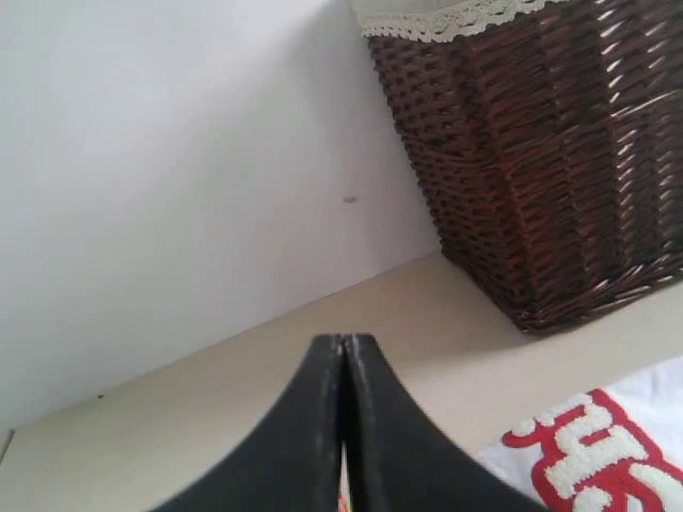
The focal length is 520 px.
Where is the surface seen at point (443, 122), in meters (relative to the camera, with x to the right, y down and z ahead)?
(0.094, -0.100, 0.478)

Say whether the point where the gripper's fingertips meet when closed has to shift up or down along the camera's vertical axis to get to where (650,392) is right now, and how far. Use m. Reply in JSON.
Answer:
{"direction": "down", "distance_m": 0.093}

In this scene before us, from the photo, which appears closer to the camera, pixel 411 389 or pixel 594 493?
pixel 594 493

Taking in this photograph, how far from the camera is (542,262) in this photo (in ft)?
1.63

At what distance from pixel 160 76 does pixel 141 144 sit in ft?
0.26

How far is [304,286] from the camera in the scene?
714 millimetres

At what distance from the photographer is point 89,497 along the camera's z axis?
0.54 metres

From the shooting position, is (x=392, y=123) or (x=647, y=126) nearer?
(x=647, y=126)

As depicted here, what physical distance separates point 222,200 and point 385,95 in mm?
235

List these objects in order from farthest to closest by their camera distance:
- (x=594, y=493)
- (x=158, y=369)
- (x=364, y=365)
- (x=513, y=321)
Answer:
(x=158, y=369) → (x=513, y=321) → (x=594, y=493) → (x=364, y=365)

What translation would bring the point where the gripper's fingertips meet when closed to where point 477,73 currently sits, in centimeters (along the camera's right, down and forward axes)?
(10.3, -15.3, 28.3)

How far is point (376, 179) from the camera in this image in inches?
26.67

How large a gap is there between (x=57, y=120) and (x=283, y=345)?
36.1 cm

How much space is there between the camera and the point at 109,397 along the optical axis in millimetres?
684

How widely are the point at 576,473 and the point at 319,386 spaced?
34.7cm

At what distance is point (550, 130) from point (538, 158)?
2.5 cm

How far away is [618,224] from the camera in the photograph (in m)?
0.49

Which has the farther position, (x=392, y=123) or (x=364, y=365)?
(x=392, y=123)

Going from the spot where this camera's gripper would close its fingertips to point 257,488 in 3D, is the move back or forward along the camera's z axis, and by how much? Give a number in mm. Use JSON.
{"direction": "back", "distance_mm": 57}

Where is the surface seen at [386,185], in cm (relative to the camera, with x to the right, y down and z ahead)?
(6.2, -6.2, 68.4)

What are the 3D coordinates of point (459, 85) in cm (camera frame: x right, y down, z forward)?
(9.6, -11.7, 42.1)

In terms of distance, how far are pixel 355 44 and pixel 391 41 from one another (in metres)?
0.10

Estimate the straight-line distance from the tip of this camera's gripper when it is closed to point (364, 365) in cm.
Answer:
2.2

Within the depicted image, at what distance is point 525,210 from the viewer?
1.545 ft

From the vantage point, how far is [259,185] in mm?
642

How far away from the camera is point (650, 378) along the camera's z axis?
42.9cm

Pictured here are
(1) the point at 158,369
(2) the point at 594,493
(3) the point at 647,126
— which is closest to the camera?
(2) the point at 594,493
